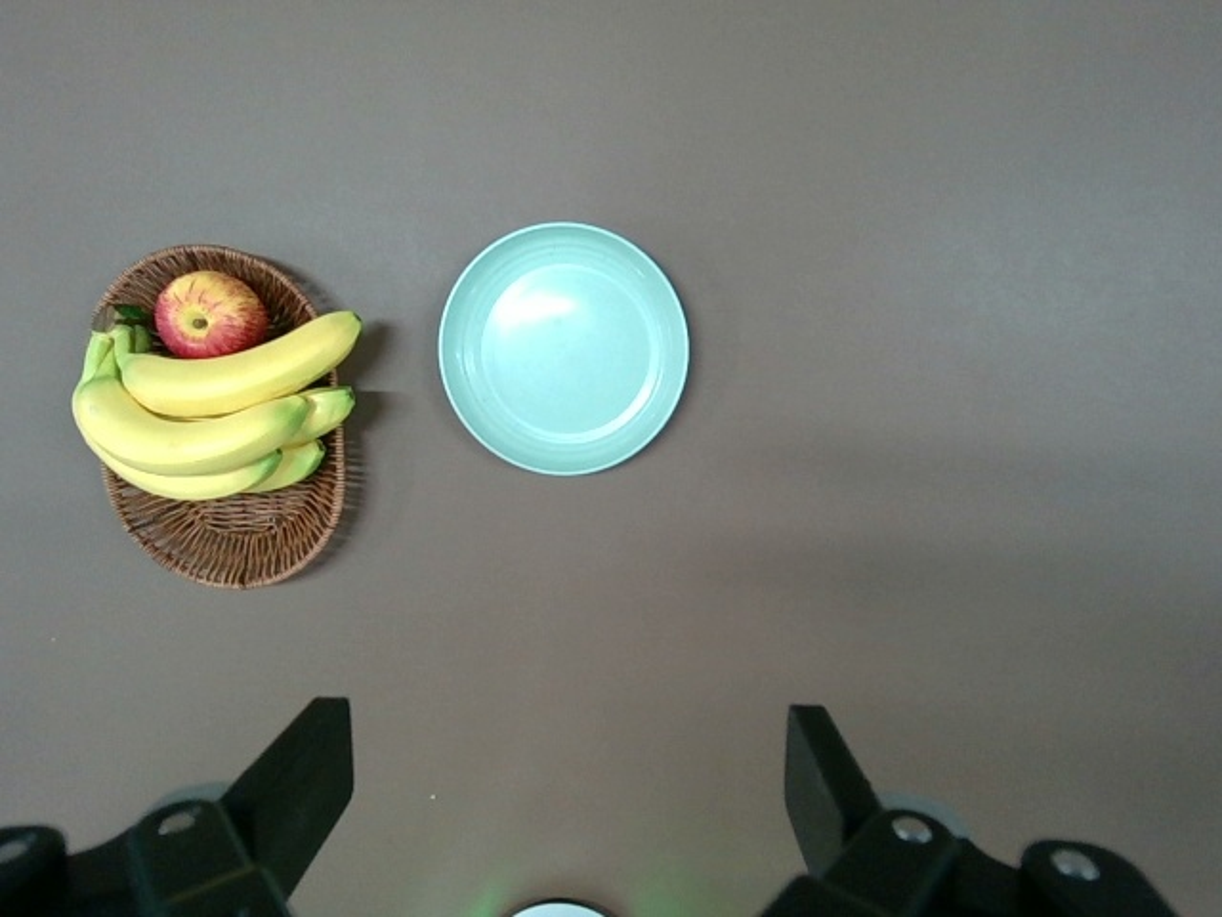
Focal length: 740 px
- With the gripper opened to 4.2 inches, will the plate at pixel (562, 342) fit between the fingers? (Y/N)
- N
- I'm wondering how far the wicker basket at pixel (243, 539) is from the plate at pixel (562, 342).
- roughly 12.8 inches
